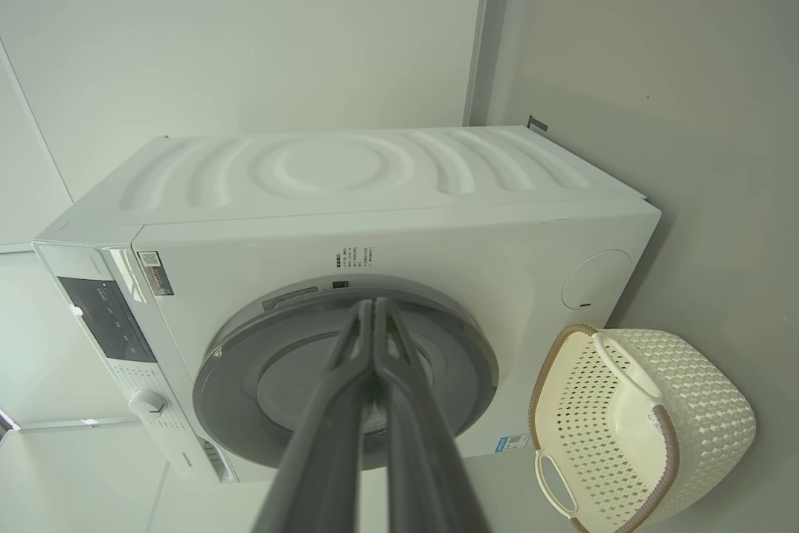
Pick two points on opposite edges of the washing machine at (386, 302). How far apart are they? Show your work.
True span ≈ 77.8 cm
Endpoints: (72, 313), (619, 295)
Apparent span = √((619 - 72)² + (313 - 295)²) = 547 px
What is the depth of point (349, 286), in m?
0.468
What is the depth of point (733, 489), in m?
0.427
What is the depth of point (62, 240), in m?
0.423
